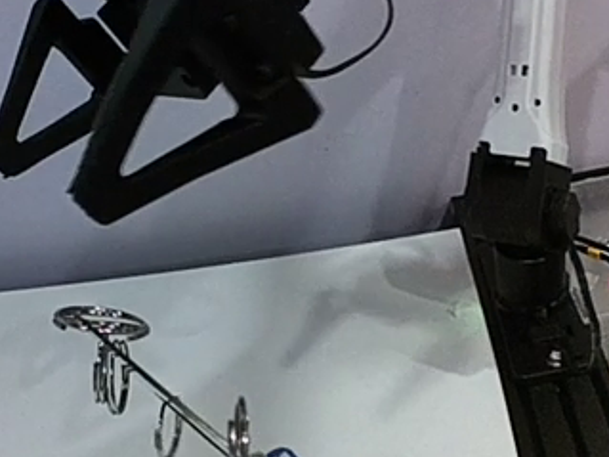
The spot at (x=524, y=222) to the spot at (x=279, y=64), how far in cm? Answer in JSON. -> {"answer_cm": 32.7}
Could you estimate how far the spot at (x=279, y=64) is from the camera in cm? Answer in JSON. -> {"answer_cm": 19.5}
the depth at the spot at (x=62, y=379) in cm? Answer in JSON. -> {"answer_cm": 61.4}
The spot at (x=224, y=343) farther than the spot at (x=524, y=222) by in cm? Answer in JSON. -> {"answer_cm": 15.2}
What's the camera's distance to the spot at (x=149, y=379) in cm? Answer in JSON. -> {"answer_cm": 57.7}
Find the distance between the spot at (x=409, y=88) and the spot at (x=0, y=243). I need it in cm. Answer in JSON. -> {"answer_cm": 57.2}
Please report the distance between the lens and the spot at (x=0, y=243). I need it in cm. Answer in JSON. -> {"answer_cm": 82.9}
